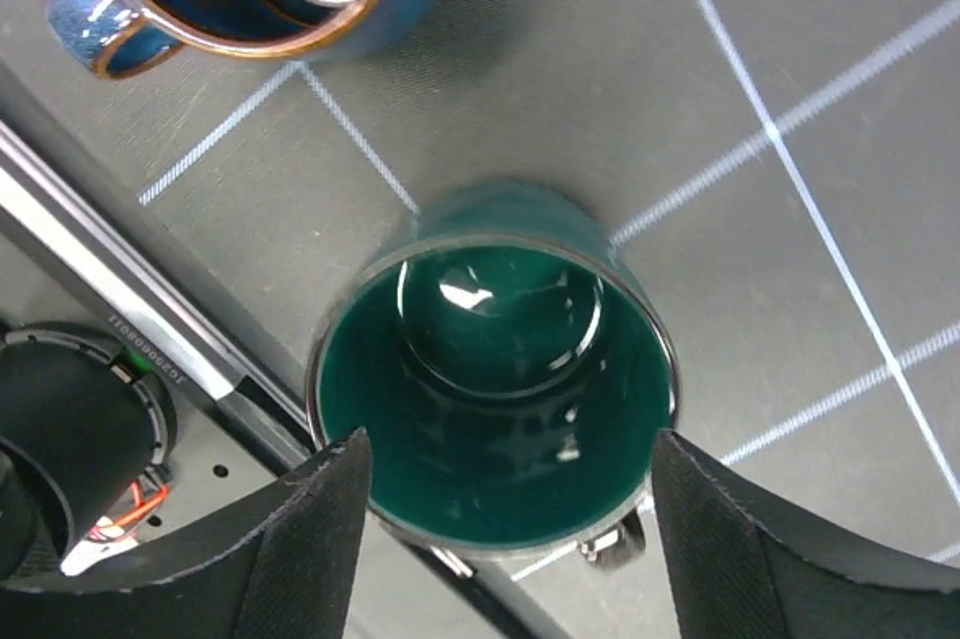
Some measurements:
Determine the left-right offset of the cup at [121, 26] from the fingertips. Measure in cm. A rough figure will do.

Left: 8 cm.

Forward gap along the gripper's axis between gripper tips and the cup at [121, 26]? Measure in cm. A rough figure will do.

Roughly 6 cm.

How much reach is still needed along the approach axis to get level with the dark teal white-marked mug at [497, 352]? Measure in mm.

Roughly 73 mm.

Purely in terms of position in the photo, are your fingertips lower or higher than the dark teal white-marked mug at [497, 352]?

Lower.

